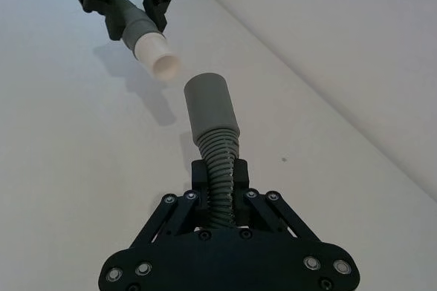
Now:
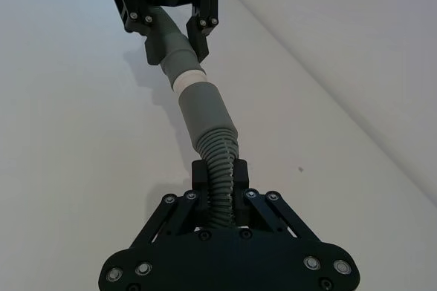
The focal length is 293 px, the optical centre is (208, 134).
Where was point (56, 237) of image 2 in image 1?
[44, 243]
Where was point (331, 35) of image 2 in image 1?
[305, 30]
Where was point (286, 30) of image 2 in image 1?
[263, 29]
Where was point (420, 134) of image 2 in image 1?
[396, 120]
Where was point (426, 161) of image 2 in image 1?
[404, 145]
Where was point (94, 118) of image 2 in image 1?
[76, 125]
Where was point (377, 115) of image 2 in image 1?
[356, 104]
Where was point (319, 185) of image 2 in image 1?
[302, 175]
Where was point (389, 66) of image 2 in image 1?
[362, 56]
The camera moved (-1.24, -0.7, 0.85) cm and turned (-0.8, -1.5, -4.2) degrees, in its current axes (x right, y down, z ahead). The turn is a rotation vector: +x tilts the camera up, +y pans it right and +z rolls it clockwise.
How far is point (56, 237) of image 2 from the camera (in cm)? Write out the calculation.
Match in image 1: (44, 243)
Lens distortion: small
Corrected for the turn = (44, 243) rotated by (0.8, 1.5, 4.2) degrees = (47, 225)
Shift in y = 225 - 237 = -12 px
Pixels from centre = 225 - 134 = 91 px
Depth = (focal length * move down - pixels from centre * move ahead) / shift = (293 * (-0.7) - 91 * 0.85) / (-12) = (-205.1 - 77.35) / (-12) = -282.45 / (-12) = 23.5 cm
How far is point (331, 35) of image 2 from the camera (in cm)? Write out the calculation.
Match in image 1: (305, 30)
Lens distortion: small
Corrected for the turn = (305, 30) rotated by (0.8, 1.5, 4.2) degrees = (322, 32)
Shift in x = 322 - 331 = -9 px, too small to triangulate
Depth by eye: about 51.3 cm
